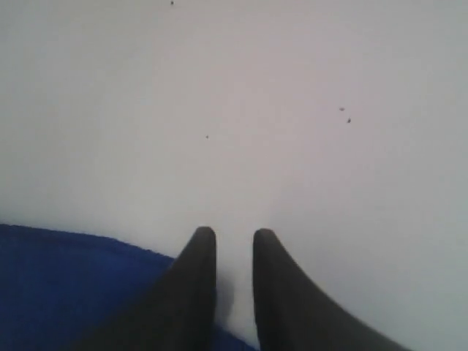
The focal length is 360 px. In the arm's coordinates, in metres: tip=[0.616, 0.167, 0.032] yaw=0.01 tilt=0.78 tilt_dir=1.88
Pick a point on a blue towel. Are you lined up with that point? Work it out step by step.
Blue towel: pixel (66, 281)
Going straight down, the gripper lands at: (246, 262)
Error right in the image ~ -0.076 m
Error up in the image ~ -0.006 m
Image right, in the arm's axes = (cos(yaw), sin(yaw)) = (cos(0.01), sin(0.01)) = (1.000, 0.010)
Image up, in the arm's axes = (-sin(yaw), cos(yaw)) = (-0.010, 1.000)
Move = error right * image right + error up * image up = -0.076 * (1.000, 0.010) + (-0.006) * (-0.010, 1.000) = (-0.076, -0.007) m
Goal = tip + move = (0.616, 0.167) + (-0.076, -0.007) = (0.540, 0.160) m
Length of the move = sqrt((-0.076)**2 + (-0.007)**2) = 0.076 m
Lined up (within 0.02 m)? 0.076 >= 0.02, so no
